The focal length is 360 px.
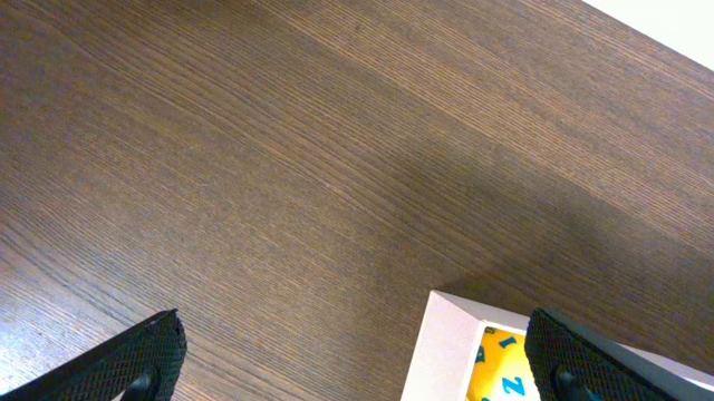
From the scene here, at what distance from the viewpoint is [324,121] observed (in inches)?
11.56

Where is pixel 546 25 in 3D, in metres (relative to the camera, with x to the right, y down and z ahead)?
(0.163, -0.153, 0.310)

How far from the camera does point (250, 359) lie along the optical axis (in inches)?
10.66

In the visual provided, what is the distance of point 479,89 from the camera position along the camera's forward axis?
11.87 inches

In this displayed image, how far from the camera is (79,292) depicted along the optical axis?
27.2 centimetres

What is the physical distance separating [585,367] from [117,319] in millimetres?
306

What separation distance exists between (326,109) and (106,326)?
236mm

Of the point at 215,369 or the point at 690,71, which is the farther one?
the point at 690,71

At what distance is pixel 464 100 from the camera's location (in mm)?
300

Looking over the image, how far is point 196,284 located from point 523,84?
310mm

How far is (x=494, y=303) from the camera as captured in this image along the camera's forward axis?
11.11 inches

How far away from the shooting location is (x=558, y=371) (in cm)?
8.2

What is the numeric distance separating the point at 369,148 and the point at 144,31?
21.0cm

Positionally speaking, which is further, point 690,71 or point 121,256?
point 690,71

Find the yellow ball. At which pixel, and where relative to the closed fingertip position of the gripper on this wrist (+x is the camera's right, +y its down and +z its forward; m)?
[501,371], offset (0.091, 0.073, 0.130)

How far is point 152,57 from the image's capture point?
294 millimetres

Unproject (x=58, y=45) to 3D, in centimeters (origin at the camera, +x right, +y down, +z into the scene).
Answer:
(-24.4, -12.8, 29.2)
